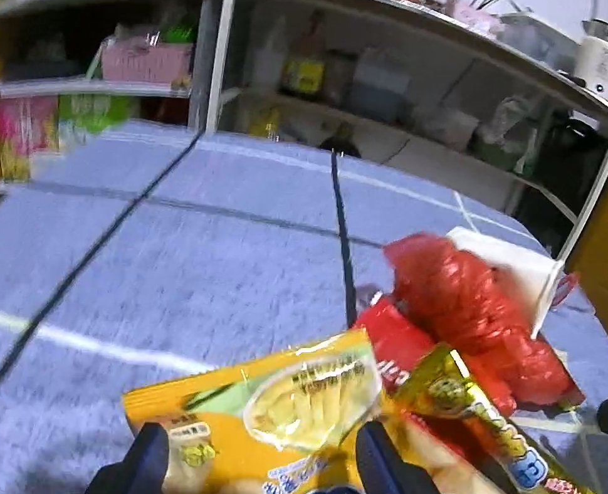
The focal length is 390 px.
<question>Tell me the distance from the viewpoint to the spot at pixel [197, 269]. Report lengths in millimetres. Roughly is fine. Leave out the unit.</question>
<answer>219</answer>
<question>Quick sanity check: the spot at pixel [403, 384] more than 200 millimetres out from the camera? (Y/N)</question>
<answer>N</answer>
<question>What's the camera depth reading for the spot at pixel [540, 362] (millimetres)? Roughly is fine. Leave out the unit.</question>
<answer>171</answer>
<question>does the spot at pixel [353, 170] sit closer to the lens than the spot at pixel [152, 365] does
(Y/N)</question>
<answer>N</answer>
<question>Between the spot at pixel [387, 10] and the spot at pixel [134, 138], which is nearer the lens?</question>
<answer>spot at pixel [134, 138]</answer>
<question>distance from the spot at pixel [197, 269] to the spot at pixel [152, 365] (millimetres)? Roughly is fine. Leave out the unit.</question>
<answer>77</answer>
